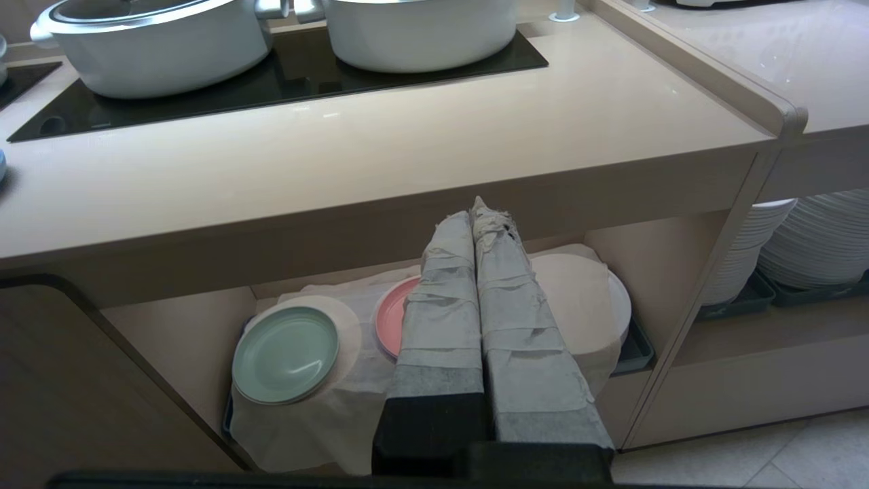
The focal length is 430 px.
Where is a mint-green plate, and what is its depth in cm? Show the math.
Location: (288, 347)
Edges: (256, 401), (315, 309)
Size in the image = sqrt((315 - 256)^2 + (401 - 309)^2) = 109 px
Actual size ≈ 19.2 cm
Depth = focal length * actual size / size in the image = 430 * 19.2 / 109 = 75.7 cm
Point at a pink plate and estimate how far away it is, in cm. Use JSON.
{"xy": [390, 306], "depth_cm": 84.3}
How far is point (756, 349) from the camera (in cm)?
83.3
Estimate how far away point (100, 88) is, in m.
0.662
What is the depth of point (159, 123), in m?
0.608
